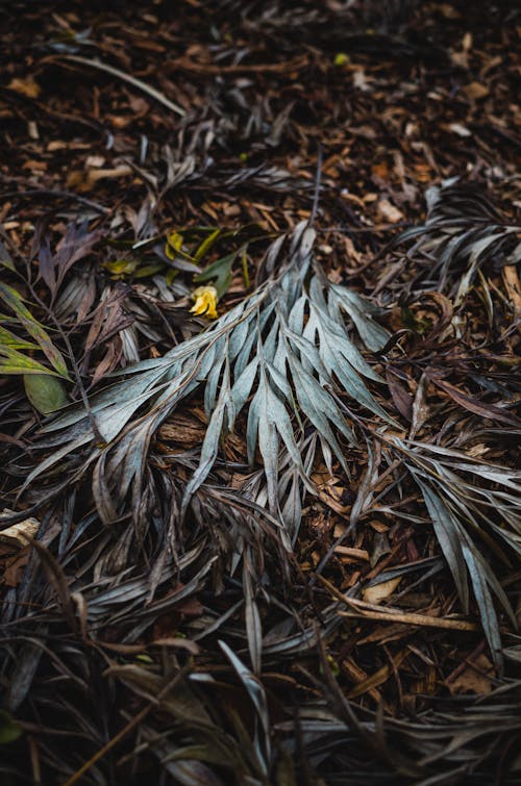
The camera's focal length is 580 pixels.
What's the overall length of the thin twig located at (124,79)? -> 137 mm.
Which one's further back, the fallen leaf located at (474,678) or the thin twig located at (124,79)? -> The thin twig.
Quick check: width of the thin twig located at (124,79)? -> 8 mm.
